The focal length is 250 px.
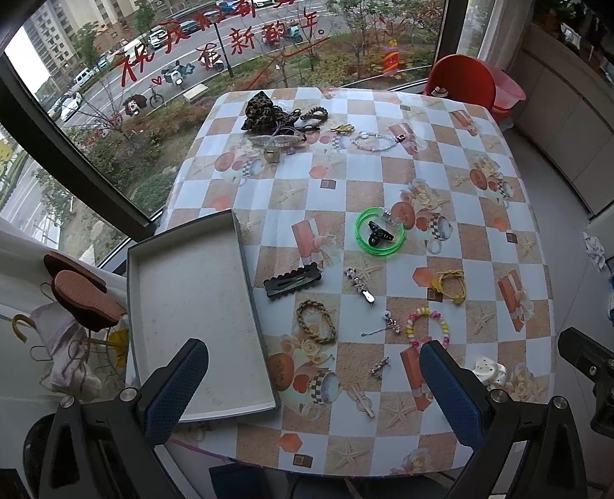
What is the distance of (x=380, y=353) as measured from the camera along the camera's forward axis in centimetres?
30.6

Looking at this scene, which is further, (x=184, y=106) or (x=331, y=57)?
(x=331, y=57)

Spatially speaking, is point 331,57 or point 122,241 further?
point 122,241

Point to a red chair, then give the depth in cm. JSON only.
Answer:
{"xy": [463, 80], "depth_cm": 77.2}

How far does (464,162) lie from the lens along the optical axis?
0.422 metres

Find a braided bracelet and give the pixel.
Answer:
[316,321]

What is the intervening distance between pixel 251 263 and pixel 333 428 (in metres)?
0.264

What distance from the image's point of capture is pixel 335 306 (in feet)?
1.107

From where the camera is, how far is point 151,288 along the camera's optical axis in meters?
0.365

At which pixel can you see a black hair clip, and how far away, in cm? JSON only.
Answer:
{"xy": [293, 281], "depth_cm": 35.4}

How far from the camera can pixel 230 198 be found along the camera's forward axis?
16.78 inches

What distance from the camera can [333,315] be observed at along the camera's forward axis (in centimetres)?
33.3

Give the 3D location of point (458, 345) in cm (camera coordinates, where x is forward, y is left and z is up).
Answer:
(29.4, -21.6, -13.3)

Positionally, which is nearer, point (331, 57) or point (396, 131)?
point (396, 131)

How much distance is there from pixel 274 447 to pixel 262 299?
21.4cm

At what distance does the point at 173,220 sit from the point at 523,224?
65.8cm

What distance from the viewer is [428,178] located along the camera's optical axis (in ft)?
1.346

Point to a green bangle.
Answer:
(379,251)

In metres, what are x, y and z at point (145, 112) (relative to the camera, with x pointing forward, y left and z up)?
(0.561, 0.481, 0.419)

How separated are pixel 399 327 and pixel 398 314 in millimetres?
19

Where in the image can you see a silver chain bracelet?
[375, 142]

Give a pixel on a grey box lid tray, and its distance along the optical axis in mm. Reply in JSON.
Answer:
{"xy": [195, 308], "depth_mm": 346}

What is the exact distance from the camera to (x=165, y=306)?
351 millimetres
